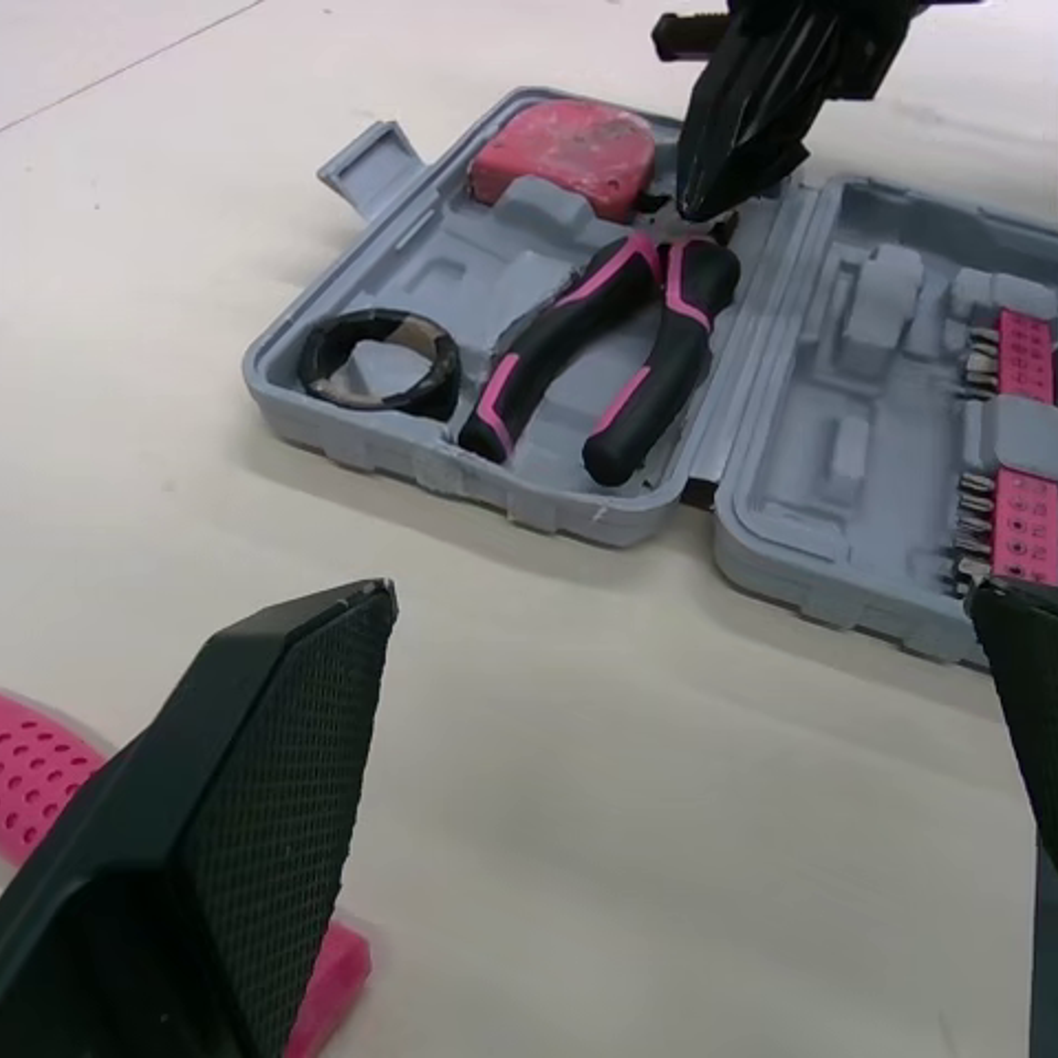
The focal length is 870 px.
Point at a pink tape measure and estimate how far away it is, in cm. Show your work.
Location: (552, 148)
Edge pixels: (485, 144), (653, 168)
Span in the image = sqrt((653 - 485)**2 + (168 - 144)**2) = 170 px
True span ~ 6.2 cm
Depth = focal length * true span / span in the image = 870 * 6.2 / 170 = 31.7 cm
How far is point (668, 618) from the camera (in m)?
0.211
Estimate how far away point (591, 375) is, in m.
0.257
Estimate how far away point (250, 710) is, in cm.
6.7
